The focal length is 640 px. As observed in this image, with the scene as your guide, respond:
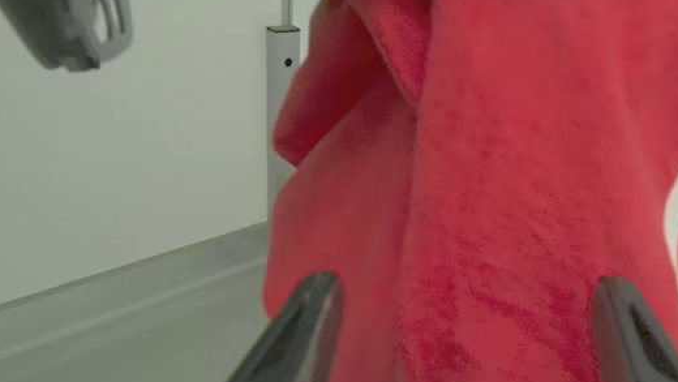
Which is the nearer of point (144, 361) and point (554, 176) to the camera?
point (554, 176)

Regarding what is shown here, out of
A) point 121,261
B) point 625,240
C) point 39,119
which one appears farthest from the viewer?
point 121,261

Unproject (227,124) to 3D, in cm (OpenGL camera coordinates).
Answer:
(-14.7, 8.8, -92.9)

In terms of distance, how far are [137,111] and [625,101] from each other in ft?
2.611

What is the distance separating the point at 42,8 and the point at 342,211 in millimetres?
69

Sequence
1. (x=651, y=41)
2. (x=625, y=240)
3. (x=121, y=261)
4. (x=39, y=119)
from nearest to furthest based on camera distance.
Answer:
(x=625, y=240) < (x=651, y=41) < (x=39, y=119) < (x=121, y=261)

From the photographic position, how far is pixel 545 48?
0.123 metres

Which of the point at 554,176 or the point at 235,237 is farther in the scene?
the point at 235,237

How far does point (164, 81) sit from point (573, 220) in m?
0.807

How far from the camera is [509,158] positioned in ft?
0.384

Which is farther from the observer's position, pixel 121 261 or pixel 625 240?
pixel 121 261

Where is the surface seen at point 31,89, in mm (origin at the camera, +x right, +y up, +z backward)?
(-327, 107, -780)

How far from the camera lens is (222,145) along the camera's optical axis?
0.931m

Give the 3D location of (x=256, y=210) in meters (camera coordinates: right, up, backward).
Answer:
(-0.119, -0.030, -0.987)

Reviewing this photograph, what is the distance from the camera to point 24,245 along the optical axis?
824mm

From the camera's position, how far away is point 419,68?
12.9 cm

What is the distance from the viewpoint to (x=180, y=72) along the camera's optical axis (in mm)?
873

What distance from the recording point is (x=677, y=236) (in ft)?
0.409

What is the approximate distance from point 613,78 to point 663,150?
0.066ft

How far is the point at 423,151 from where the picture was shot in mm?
121

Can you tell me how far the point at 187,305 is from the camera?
0.973 meters

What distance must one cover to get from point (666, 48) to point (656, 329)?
0.072 meters

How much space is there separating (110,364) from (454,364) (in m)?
0.844
